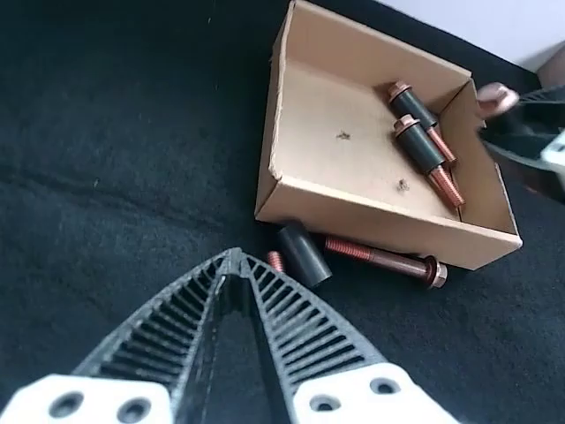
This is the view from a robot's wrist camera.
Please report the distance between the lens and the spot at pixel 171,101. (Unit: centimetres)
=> 27.8 centimetres.
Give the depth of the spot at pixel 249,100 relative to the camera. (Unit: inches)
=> 12.1 inches.
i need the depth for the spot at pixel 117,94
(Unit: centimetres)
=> 26.3 centimetres.
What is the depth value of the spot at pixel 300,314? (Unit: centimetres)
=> 10.1 centimetres.
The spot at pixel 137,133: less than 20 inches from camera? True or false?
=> True.
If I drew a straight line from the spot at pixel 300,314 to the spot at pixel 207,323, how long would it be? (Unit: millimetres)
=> 23 millimetres.
